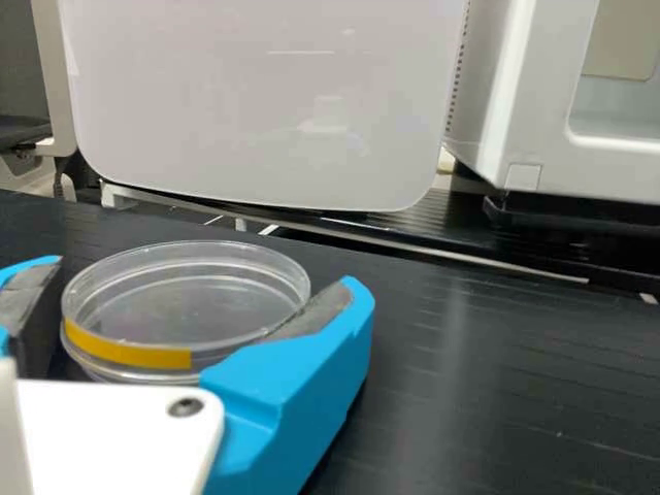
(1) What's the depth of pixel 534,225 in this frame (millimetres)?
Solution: I'd say 299 mm.
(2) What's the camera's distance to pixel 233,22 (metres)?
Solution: I'd estimate 0.315 m.
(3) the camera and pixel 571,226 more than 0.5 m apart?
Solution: No.
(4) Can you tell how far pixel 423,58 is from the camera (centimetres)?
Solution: Depth: 30.1 cm.
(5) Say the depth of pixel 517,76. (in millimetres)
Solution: Maybe 263 mm.
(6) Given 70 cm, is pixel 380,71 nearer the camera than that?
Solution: Yes.
